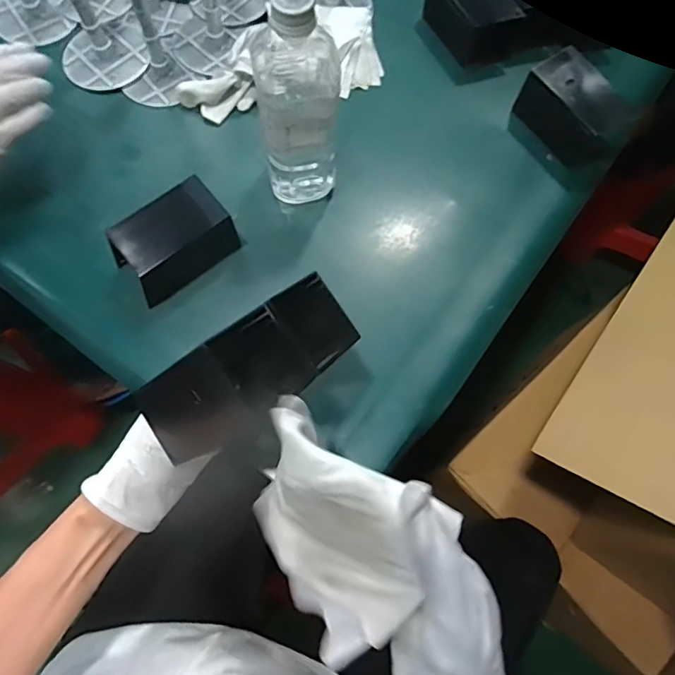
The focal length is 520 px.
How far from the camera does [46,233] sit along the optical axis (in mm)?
499

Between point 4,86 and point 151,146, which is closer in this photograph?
point 4,86

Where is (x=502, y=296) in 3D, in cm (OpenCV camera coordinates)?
(16.0, -4.0, 50.0)

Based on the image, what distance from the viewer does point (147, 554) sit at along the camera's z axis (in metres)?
0.50

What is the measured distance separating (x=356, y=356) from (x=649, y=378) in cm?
35.5

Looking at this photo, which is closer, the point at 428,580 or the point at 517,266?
the point at 428,580

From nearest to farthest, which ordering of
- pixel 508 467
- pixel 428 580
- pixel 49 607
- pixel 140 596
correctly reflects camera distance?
pixel 428 580 < pixel 49 607 < pixel 140 596 < pixel 508 467

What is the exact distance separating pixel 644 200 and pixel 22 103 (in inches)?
47.27

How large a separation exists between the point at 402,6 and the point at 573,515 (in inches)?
29.19

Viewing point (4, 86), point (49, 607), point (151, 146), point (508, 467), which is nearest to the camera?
point (49, 607)

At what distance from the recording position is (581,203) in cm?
53.4

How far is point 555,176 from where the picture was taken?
53.6cm

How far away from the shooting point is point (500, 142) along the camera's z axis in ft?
1.82

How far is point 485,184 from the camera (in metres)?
0.54

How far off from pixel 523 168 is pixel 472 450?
0.46 meters

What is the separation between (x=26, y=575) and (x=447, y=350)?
0.37 m

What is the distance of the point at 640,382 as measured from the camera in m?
0.59

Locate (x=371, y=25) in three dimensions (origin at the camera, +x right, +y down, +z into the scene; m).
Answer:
(0.039, -0.359, 0.591)

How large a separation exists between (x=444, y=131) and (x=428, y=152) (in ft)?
0.11

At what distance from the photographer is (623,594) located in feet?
2.51

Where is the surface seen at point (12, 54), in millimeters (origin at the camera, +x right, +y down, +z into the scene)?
(-277, -241, 438)

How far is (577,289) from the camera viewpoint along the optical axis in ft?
4.17
